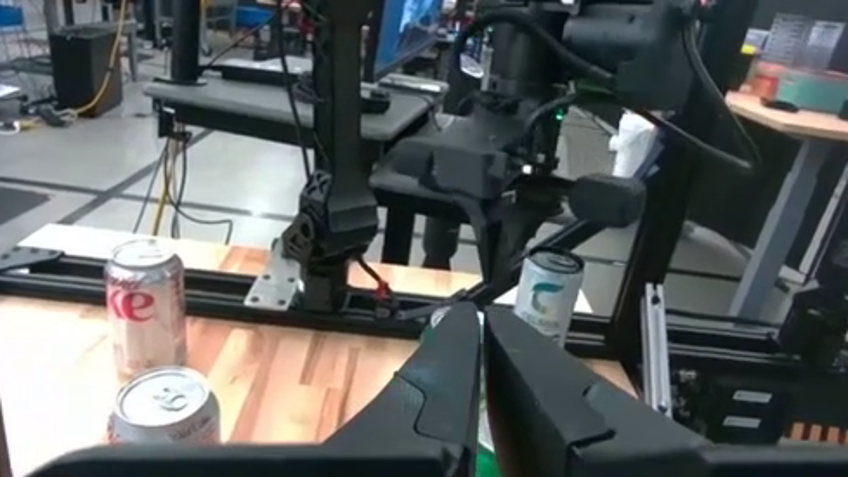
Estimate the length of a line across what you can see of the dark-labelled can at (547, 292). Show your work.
Actual size ~ 5.7 cm
Opposite edges: (518, 283), (576, 301)
Apparent size = sqrt((576 - 518)**2 + (301 - 283)**2) = 61 px
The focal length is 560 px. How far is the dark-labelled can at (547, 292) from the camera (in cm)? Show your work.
Distance from the camera = focal length * actual size / apparent size = 560 * 5.7 / 61 = 52.3 cm
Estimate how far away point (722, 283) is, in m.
2.86
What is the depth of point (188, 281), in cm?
67.6
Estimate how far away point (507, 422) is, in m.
0.08
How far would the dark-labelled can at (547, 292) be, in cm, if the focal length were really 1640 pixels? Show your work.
Distance from the camera = focal length * actual size / apparent size = 1640 * 5.7 / 61 = 153.2 cm
